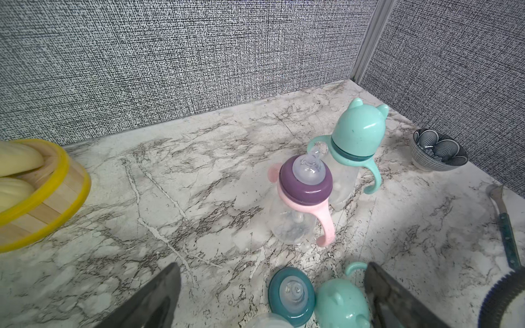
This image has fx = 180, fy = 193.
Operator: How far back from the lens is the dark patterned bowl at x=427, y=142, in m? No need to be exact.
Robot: 0.46 meters
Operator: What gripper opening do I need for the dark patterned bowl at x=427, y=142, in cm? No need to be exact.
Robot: 12 centimeters
